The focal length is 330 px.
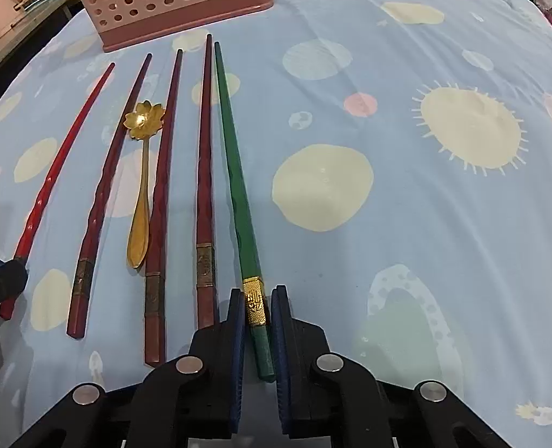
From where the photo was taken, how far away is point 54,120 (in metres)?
0.236

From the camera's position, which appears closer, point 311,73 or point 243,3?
point 311,73

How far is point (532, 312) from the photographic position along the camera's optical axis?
4.02 inches

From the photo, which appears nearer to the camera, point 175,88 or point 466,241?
point 466,241

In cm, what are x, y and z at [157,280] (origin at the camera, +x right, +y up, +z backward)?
(-5.0, -2.4, -13.5)

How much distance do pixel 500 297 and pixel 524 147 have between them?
88mm

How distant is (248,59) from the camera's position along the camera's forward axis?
217 millimetres

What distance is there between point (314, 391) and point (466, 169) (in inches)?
4.95

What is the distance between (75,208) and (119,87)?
0.121m

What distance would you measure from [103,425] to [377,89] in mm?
197

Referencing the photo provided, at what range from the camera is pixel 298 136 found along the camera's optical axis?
0.552ft

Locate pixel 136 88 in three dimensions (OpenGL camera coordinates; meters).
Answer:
(-0.106, 0.104, -0.225)

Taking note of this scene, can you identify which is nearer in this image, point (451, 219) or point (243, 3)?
point (451, 219)

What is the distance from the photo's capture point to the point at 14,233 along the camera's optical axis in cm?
17.4

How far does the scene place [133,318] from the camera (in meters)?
0.131

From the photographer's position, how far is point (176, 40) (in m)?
0.259

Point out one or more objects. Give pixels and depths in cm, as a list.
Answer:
- green chopstick [234,177]: 15.8 cm

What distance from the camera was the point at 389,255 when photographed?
0.128 meters
